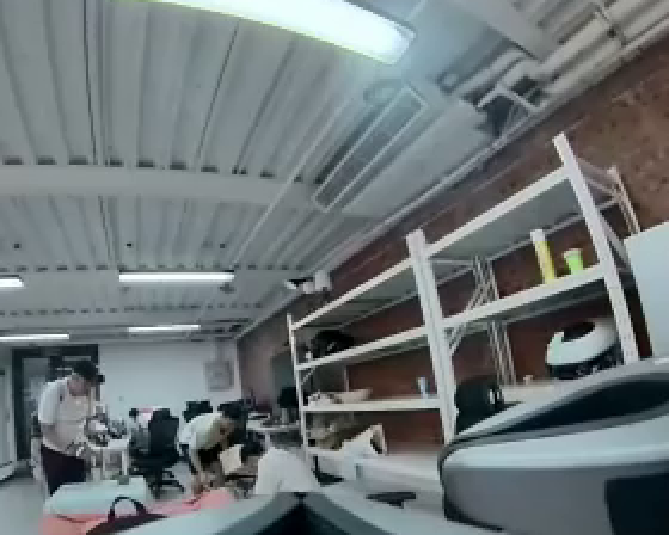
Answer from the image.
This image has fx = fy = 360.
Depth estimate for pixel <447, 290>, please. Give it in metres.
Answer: ~2.74 metres
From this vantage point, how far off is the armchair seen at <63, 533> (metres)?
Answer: ~0.70 metres
